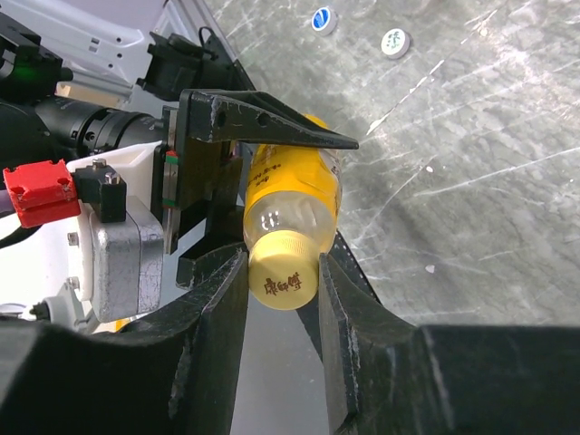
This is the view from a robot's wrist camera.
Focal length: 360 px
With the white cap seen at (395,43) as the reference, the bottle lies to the left in the picture.
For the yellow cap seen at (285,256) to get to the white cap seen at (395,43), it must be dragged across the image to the right.
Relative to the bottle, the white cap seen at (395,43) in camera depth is farther.
